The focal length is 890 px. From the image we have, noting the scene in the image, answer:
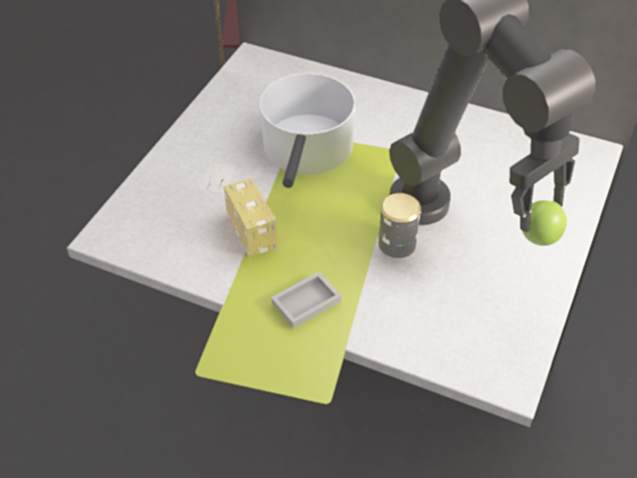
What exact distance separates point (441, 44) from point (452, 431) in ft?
3.528

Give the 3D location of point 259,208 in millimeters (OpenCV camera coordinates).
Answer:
(-113, -58, 1696)

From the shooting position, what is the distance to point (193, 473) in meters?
2.355

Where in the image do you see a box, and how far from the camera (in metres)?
(251, 217), 1.680 metres

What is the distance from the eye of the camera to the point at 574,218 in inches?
70.34

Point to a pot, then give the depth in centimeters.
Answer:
[308, 114], 199.8 centimeters

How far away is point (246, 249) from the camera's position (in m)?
1.723

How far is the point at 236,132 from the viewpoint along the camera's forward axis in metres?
1.965

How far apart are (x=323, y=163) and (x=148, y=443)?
40.14 inches

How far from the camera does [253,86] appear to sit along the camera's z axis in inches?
81.75

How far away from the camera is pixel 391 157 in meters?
1.718

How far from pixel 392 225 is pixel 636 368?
4.190 feet

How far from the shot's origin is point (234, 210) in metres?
1.713

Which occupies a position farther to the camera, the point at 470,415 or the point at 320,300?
the point at 470,415

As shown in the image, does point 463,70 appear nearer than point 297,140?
Yes

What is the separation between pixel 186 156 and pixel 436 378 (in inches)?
29.36

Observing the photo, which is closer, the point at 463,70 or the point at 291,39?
the point at 463,70

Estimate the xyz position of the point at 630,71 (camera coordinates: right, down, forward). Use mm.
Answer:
(632, -340, 1803)

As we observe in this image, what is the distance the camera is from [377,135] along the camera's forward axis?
1957 mm
